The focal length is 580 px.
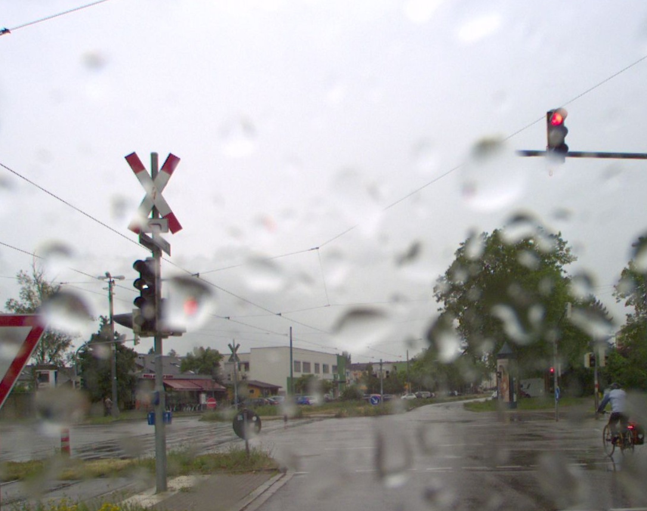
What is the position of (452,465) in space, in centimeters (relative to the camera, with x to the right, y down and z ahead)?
(251, 398, 1059)

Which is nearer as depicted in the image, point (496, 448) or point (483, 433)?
point (496, 448)

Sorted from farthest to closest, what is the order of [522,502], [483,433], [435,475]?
1. [483,433]
2. [435,475]
3. [522,502]

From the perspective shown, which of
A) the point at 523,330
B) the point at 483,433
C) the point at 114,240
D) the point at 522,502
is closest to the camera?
the point at 114,240

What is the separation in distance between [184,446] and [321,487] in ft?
13.4

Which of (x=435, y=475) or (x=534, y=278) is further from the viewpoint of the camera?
(x=534, y=278)

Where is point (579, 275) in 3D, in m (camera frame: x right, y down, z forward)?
(31.72, 2.45, 71.02)

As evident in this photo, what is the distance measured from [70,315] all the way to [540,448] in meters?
47.2

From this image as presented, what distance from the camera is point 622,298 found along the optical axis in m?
40.4

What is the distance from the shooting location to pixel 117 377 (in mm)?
51016

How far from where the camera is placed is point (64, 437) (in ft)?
44.6

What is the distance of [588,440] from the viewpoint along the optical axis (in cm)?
1484

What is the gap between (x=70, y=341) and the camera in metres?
49.4

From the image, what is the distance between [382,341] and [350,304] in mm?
3039

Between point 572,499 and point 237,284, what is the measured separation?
5.98 m

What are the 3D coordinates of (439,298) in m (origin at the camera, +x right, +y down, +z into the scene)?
(11.14, 4.09, 55.38)

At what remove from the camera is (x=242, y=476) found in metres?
9.85

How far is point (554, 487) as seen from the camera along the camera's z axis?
8.08m

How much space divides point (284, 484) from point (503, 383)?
39.0m

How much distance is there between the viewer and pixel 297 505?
23.7 ft

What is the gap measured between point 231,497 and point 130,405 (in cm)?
6005

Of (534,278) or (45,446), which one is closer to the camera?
(45,446)

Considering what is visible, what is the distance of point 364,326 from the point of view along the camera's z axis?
35.9 metres
